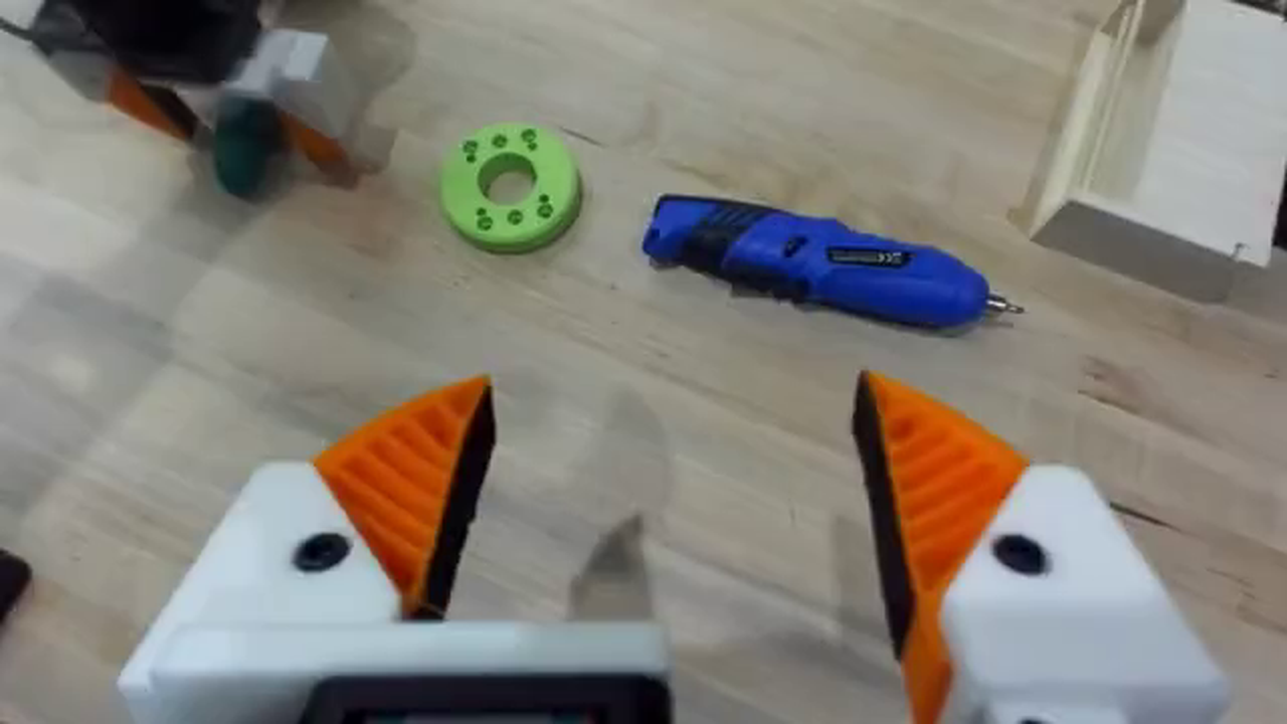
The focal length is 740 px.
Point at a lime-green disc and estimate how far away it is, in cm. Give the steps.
Location: (507, 147)
Edges: (441, 188), (580, 188)
Apparent size = 580 - 441 = 139 px
Physical size ~ 8.8 cm
Distance = focal length * physical size / apparent size = 740 * 8.8 / 139 = 46.8 cm
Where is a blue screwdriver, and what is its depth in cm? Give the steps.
Location: (797, 258)
Edges: (649, 227), (1008, 300)
Apparent size = sqrt((1008 - 649)**2 + (300 - 227)**2) = 366 px
Physical size ~ 22.5 cm
Distance = focal length * physical size / apparent size = 740 * 22.5 / 366 = 45.5 cm
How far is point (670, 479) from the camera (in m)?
0.428
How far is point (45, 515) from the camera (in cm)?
42.7
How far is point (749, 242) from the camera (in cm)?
43.6
